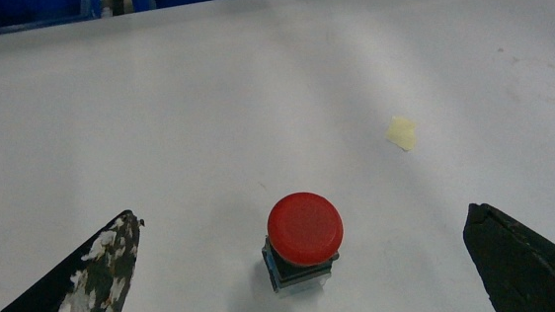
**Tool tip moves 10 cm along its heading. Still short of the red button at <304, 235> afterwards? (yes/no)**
No

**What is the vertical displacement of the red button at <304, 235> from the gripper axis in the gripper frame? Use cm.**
7.3 cm down

